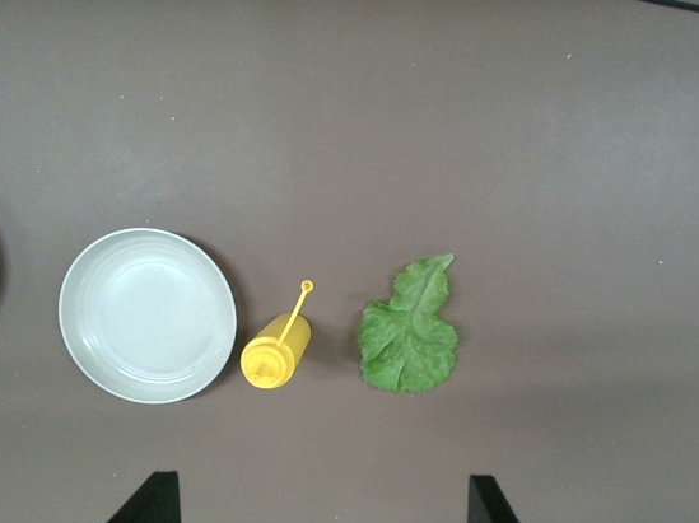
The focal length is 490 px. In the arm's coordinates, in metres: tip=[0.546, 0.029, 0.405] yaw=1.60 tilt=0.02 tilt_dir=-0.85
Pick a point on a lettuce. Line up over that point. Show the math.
Lettuce: pixel (411, 328)
Spot straight below the gripper: (352, 314)
Error right in the image ≈ 0.067 m
Error up in the image ≈ -0.014 m
Image right, in the arm's axes = (cos(yaw), sin(yaw)) = (cos(1.60), sin(1.60)) = (-0.029, 1.000)
Image up, in the arm's axes = (-sin(yaw), cos(yaw)) = (-1.000, -0.029)
Move = error right * image right + error up * image up = 0.067 * (-0.029, 1.000) + (-0.014) * (-1.000, -0.029) = (0.012, 0.067) m
Goal = tip + move = (0.546, 0.029) + (0.012, 0.067) = (0.558, 0.096) m
Distance to move = sqrt(0.012^2 + 0.067^2) = 0.068 m
Already lined up (within 0.02 m)? 0.068 >= 0.02, so no
